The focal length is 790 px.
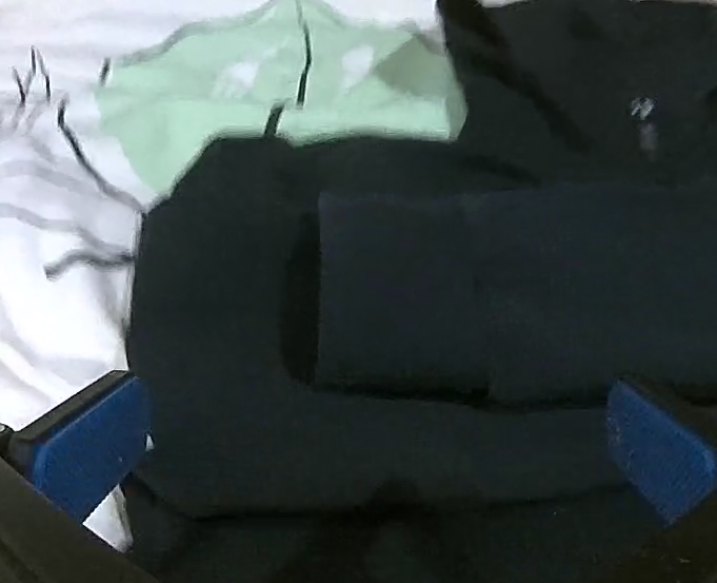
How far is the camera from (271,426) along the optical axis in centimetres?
23.4

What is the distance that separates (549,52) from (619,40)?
0.060 meters

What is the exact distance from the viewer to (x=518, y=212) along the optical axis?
0.292 metres

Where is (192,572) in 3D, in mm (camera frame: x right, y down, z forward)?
(-47, 80, 209)

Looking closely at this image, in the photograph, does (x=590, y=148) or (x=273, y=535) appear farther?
(x=590, y=148)

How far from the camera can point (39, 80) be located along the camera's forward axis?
43.2 centimetres

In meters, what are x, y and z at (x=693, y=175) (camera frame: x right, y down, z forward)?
(0.160, -0.053, 0.348)

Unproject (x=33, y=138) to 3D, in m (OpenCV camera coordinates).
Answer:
(-0.167, -0.075, 0.373)

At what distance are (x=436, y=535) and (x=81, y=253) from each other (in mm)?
182

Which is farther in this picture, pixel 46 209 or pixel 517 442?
pixel 46 209

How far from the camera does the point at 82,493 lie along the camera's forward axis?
0.112 meters

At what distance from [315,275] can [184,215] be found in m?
0.064

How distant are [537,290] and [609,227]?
0.135ft

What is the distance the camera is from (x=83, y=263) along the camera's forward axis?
0.304m

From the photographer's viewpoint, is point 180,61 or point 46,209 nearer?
point 46,209

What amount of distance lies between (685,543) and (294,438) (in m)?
0.168

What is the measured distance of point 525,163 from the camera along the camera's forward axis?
354mm

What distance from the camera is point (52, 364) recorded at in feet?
0.892

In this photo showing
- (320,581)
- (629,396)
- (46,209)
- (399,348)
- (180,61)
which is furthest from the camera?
(180,61)

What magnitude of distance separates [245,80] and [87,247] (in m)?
0.177

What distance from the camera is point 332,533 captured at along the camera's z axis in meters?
0.220

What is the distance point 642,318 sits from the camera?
258 millimetres

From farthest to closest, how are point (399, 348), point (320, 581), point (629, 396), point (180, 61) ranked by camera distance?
point (180, 61), point (399, 348), point (320, 581), point (629, 396)
